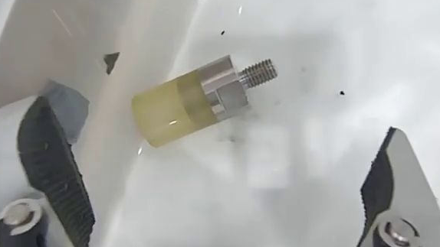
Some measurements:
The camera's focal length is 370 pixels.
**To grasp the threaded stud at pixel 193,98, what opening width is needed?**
2.5 cm

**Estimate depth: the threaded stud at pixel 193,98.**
15.4 cm

